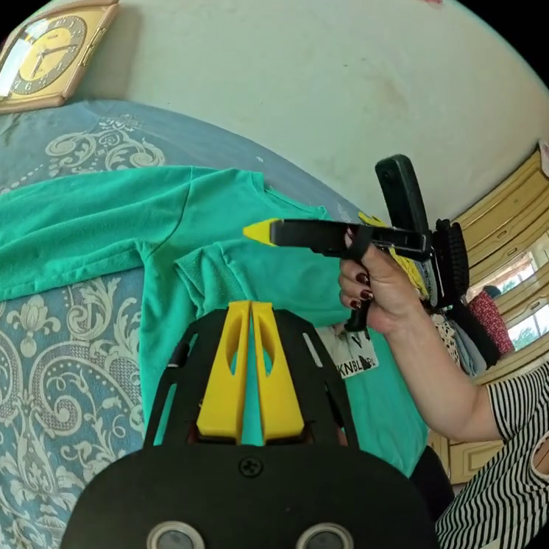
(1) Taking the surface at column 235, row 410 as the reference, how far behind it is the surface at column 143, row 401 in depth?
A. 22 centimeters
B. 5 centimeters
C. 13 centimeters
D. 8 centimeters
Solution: D. 8 centimeters
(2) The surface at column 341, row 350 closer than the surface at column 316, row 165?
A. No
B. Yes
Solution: B. Yes
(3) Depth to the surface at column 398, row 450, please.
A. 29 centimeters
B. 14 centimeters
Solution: A. 29 centimeters
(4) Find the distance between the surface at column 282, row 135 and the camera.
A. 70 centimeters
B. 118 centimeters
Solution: A. 70 centimeters
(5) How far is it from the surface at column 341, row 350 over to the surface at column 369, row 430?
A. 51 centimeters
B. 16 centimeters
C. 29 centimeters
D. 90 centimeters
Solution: B. 16 centimeters
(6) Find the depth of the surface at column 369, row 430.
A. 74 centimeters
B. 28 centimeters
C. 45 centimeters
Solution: B. 28 centimeters
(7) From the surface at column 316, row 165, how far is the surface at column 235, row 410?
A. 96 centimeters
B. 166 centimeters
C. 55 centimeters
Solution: A. 96 centimeters
